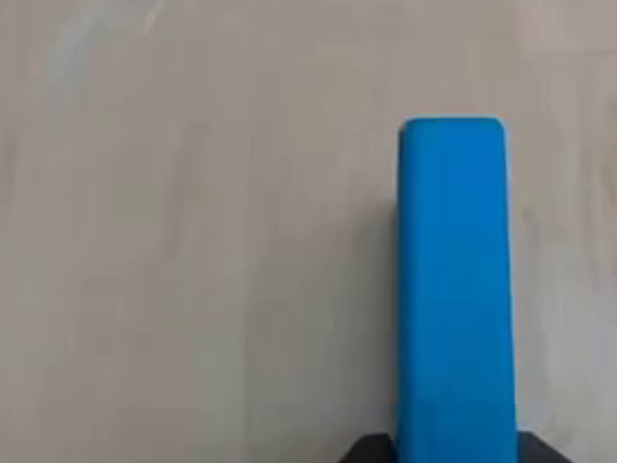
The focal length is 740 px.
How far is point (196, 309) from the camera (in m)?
0.112
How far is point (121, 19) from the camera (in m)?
0.124
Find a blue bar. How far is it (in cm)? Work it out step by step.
Location: (457, 366)
Endpoints: (399, 420), (513, 417)
Size in the image = sqrt((513 - 399)^2 + (420 - 417)^2) = 114 px
Actual size ≈ 1.4 cm
Distance = focal length * actual size / size in the image = 740 * 1.4 / 114 = 9.1 cm
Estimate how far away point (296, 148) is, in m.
0.119
